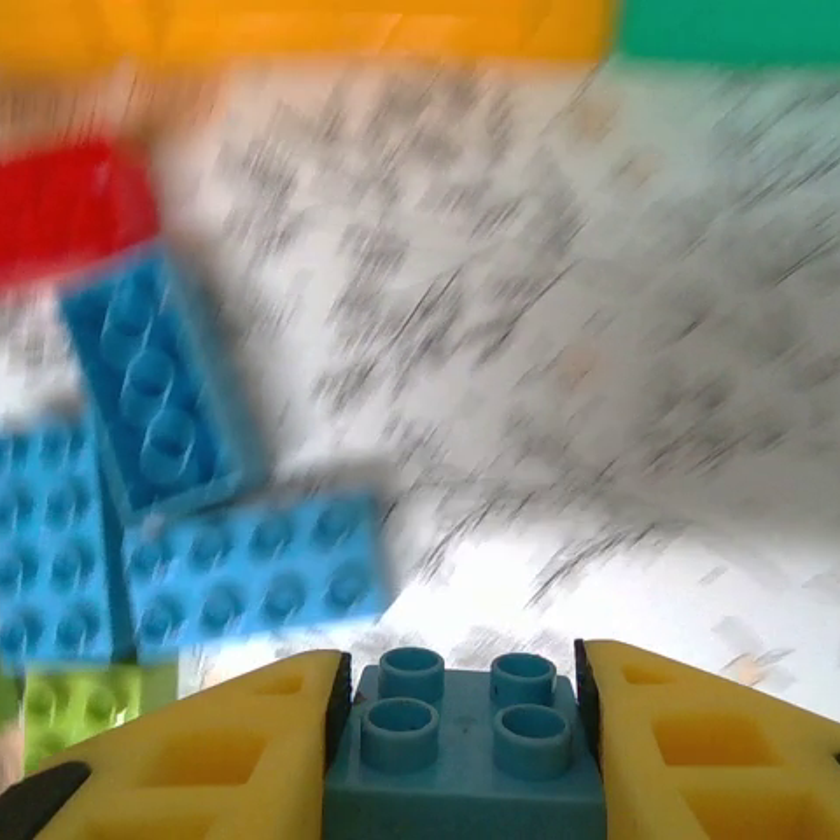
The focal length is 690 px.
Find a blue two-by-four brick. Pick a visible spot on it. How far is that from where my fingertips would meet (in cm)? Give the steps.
Where the fingertips would meet: at (458, 679), depth ≈ 9.3 cm
Blue two-by-four brick: at (182, 447), depth ≈ 17.1 cm
Ahead = object depth − fingertip depth = 17.1 − 9.3 = 7.8 cm
Right of the fingertips ≈ -6.8 cm
Down from the fingertips ≈ -2.9 cm
Distance = √(ahead² + right² + down²) = √(7.8² + (-6.8)² + (-2.9)²) = 10.7 cm
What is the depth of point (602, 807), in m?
0.067
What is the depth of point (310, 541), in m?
0.166
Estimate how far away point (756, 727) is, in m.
0.067
